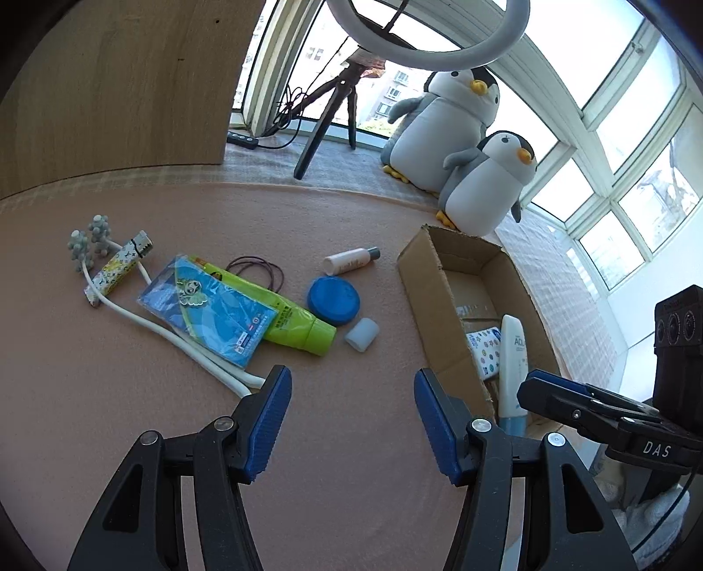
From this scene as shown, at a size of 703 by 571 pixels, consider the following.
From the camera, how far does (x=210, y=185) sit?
0.923 ft

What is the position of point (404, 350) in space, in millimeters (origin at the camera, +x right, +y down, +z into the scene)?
(51, 51, 266)

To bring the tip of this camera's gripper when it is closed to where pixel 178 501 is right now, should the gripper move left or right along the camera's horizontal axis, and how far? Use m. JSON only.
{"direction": "left", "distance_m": 0.053}

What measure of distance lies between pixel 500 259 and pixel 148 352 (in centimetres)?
43.8

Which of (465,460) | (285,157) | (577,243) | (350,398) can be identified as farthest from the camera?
(577,243)

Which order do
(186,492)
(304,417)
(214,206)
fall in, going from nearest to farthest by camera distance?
(186,492) < (304,417) < (214,206)

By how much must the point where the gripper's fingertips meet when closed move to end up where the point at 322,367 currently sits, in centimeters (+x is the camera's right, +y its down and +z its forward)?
(-2.6, 2.3, 9.2)

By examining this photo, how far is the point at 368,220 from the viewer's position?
1.179 feet

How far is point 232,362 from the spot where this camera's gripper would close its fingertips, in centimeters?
9.9

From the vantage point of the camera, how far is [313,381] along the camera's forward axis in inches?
8.36

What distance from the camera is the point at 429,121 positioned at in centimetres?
38.7

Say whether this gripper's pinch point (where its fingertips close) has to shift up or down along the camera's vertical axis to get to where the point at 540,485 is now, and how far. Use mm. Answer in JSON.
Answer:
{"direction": "down", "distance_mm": 18}

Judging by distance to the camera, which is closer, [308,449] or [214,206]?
[308,449]

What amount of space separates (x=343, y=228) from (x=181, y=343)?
0.756 ft

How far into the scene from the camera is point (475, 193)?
0.382m

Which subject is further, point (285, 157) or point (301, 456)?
point (285, 157)

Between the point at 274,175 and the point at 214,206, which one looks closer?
the point at 214,206

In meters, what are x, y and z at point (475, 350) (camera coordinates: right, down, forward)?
(0.129, 0.053, 0.261)

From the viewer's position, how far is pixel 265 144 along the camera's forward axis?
374mm

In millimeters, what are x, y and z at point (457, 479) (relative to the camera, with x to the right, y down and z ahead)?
(29, 51, 60)

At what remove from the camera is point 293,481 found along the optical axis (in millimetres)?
163

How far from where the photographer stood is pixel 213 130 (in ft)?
0.884

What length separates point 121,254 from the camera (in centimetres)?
17.1

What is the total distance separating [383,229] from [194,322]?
270 millimetres

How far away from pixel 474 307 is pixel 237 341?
297mm

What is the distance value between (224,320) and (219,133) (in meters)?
0.262

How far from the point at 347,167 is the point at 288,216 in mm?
194
